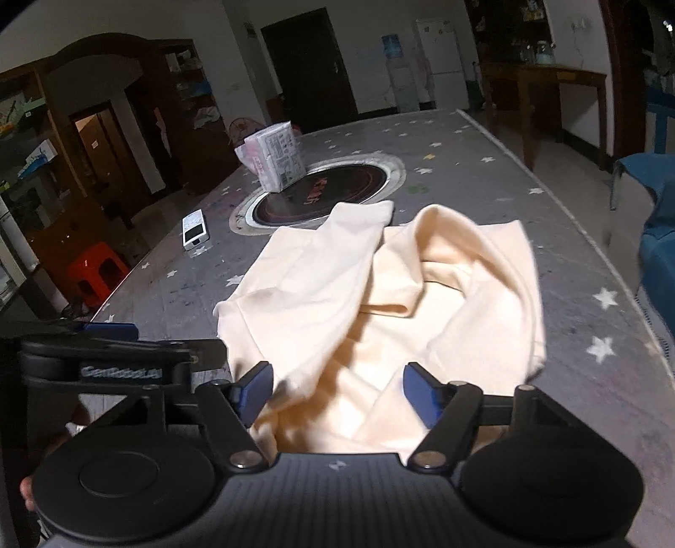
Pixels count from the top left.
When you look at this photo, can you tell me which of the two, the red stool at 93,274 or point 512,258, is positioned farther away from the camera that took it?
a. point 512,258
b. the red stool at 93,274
b
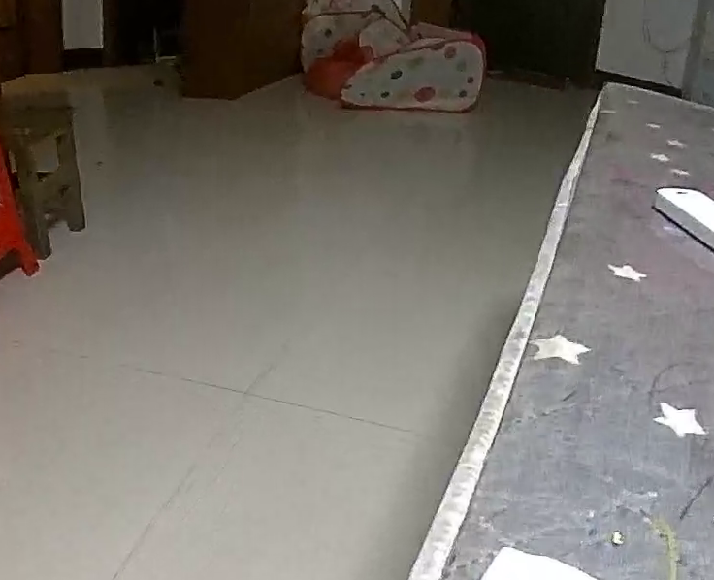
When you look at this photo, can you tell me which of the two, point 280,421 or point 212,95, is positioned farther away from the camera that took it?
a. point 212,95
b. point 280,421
a
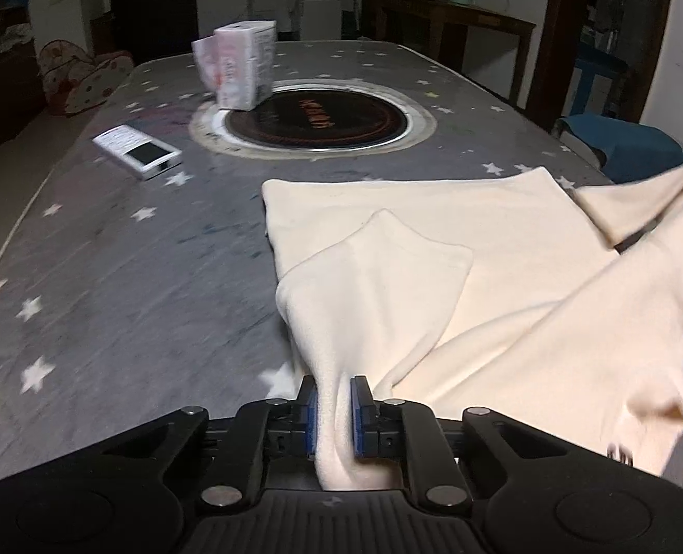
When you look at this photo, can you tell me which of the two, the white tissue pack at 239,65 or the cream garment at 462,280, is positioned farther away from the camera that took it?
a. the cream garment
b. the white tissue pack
b
